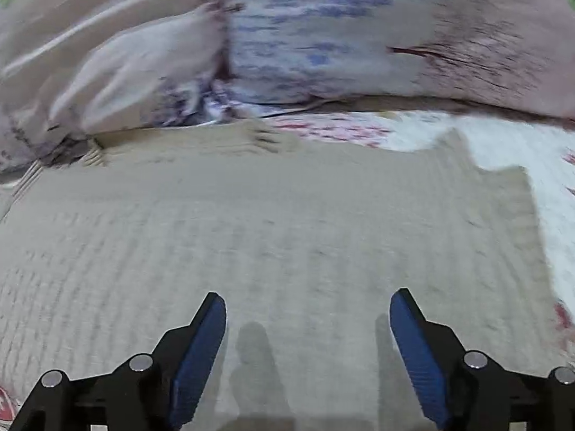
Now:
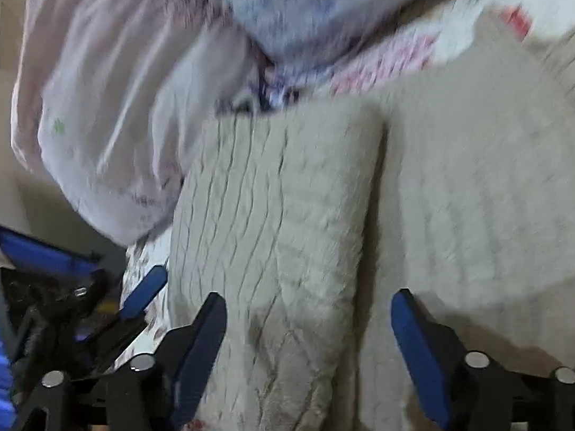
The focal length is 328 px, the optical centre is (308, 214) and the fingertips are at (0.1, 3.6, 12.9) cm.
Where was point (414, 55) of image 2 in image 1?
[366, 135]
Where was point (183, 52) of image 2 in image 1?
[169, 15]
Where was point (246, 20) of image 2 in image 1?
[243, 27]
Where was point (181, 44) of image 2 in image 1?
[172, 7]
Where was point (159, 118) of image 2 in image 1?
[101, 57]
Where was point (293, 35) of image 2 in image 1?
[273, 64]
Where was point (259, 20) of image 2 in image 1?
[256, 34]
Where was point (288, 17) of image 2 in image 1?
[281, 47]
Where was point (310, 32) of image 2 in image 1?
[290, 70]
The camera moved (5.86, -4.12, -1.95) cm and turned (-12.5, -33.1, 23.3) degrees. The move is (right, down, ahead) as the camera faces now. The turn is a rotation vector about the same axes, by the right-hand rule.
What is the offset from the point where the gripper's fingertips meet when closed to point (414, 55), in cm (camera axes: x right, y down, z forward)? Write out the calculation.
In image 1: (366, 135)
Lens distortion: too large to triangulate
Depth by eye ≈ 19.8 cm
Right of the camera ≈ 7.3 cm
Down from the camera ≈ -10.9 cm
Offset = (right, down, depth) − fingertips = (7.3, -10.9, 19.8) − (0.1, 3.6, 12.9) = (7.2, -14.5, 6.9) cm
Between the fingers? no
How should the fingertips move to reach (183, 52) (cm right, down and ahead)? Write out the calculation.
In image 1: (169, 15)
Lens distortion: too large to triangulate
Depth by eye ≈ 26.5 cm
Right of the camera ≈ -11.7 cm
Down from the camera ≈ -15.3 cm
Offset = (right, down, depth) − fingertips = (-11.7, -15.3, 26.5) − (0.1, 3.6, 12.9) = (-11.8, -18.9, 13.6) cm
Between the fingers? no
